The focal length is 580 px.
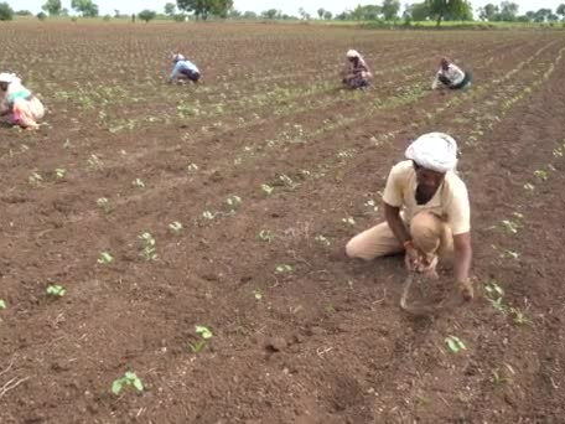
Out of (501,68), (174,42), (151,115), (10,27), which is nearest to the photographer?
(151,115)

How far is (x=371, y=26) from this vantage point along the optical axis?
66170 mm

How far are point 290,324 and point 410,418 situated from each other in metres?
1.15

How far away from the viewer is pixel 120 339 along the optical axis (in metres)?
3.92

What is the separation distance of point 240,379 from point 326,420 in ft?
1.97

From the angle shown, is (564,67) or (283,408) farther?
(564,67)

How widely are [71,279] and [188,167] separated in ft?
10.7

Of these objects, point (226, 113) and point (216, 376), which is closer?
point (216, 376)

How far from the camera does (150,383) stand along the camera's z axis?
3466 mm

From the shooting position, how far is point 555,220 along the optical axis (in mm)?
6204

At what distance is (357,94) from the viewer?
13.8 meters

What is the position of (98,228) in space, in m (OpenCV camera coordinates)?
(-1.82, 0.17, 5.67)

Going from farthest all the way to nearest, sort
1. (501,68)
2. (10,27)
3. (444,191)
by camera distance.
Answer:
(10,27), (501,68), (444,191)

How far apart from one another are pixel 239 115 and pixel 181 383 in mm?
8275

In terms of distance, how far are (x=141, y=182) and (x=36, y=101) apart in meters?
4.21

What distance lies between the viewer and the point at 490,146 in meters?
9.19

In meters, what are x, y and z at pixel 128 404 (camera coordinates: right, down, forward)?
(-0.89, 1.11, 3.30)

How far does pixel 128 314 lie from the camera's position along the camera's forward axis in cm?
420

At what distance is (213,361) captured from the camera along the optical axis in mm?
3723

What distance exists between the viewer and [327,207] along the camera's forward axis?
21.2ft

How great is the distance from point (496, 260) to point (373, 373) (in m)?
2.09

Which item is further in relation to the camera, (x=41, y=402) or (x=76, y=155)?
(x=76, y=155)

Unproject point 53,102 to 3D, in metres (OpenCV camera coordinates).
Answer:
(-4.88, -2.34, 12.17)
